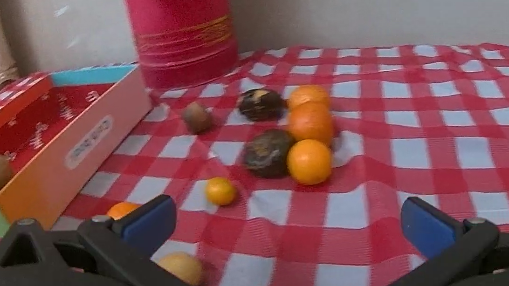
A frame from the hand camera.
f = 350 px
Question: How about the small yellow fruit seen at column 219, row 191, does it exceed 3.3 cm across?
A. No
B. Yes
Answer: A

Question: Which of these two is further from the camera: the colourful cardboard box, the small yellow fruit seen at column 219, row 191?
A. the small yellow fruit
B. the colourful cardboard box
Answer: B

